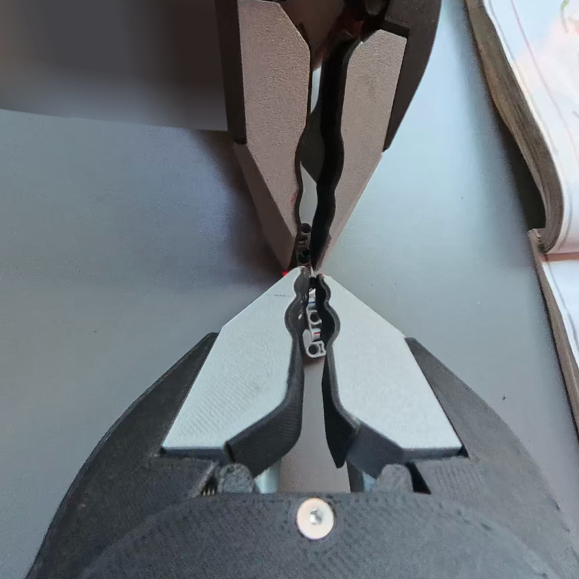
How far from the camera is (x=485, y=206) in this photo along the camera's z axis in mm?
191

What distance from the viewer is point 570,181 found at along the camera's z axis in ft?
0.55

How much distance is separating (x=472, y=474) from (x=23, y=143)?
23.3 cm

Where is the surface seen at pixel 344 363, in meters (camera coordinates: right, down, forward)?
(0.016, 0.021, 0.083)

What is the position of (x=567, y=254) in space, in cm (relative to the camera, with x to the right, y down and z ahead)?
(17.9, -2.1, 18.4)

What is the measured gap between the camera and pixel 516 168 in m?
0.20

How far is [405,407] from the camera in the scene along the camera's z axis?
0.07 m

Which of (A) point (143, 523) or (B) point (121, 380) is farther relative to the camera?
(B) point (121, 380)

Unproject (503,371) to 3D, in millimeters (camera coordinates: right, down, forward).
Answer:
(126, 49, 167)

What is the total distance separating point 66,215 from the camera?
0.545 ft

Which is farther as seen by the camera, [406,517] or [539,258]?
[539,258]

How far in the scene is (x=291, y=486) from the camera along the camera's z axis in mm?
144

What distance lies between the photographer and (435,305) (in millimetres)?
173

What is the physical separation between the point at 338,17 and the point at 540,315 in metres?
0.19

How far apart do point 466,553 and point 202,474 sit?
4.7cm

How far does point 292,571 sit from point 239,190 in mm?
168

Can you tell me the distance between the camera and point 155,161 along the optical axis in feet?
0.58

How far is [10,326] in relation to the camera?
0.496ft

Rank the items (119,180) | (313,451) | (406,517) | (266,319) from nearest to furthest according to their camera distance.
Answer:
(406,517)
(266,319)
(313,451)
(119,180)

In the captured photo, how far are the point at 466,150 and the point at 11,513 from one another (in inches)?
12.01

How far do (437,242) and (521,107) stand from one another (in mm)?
104

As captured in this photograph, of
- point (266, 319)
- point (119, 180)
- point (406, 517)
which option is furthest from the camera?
point (119, 180)

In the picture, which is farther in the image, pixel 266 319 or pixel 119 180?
pixel 119 180
